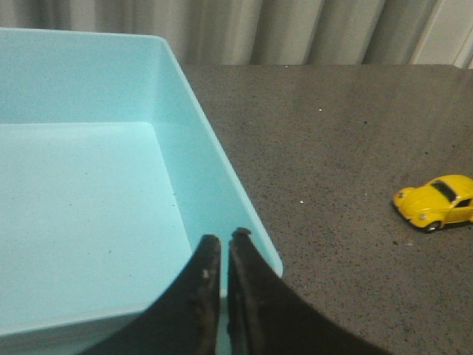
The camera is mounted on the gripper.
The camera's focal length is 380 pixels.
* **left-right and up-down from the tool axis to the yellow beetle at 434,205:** Right by 0.20 meters, then down by 0.09 meters
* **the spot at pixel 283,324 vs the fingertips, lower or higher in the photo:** Lower
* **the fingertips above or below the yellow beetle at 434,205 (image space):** Below
